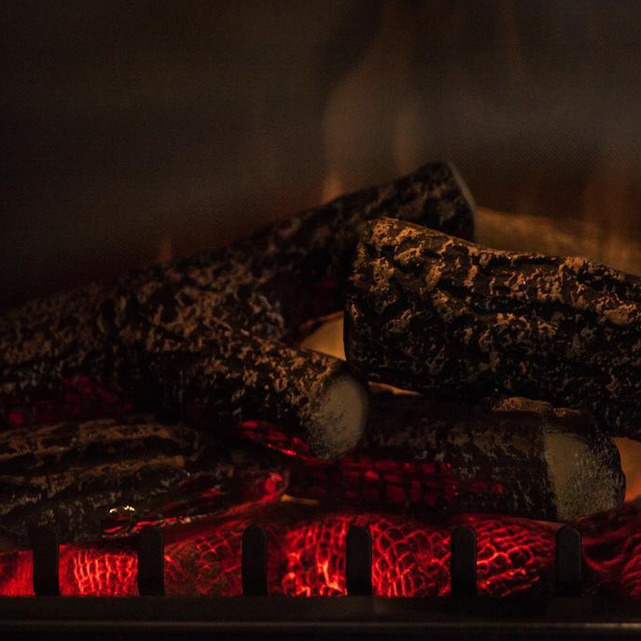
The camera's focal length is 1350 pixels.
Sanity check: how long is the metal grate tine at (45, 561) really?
The physical length of the metal grate tine at (45, 561) comes to roughly 23 millimetres.
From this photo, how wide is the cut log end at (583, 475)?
The width of the cut log end at (583, 475) is 34 millimetres.
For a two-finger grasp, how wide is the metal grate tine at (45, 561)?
Edge to edge, the metal grate tine at (45, 561) spans 8 millimetres.
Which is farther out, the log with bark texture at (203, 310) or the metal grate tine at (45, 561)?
Between the log with bark texture at (203, 310) and the metal grate tine at (45, 561), the more distant from the lens is the log with bark texture.
